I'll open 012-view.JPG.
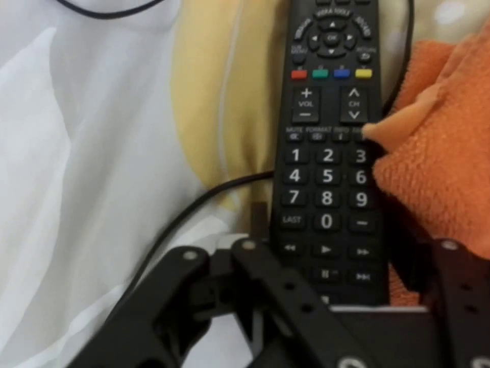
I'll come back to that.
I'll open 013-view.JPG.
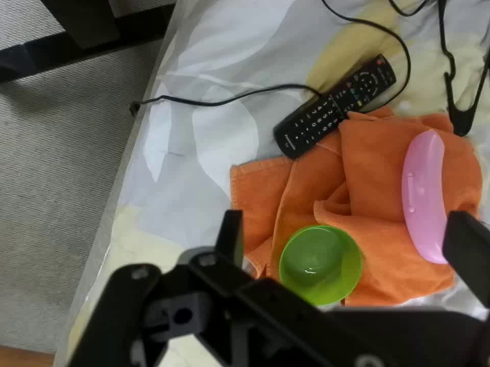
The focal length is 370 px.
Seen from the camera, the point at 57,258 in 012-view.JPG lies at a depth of 8 in.
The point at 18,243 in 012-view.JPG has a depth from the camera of 8 in.
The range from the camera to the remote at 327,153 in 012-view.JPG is 7 in.
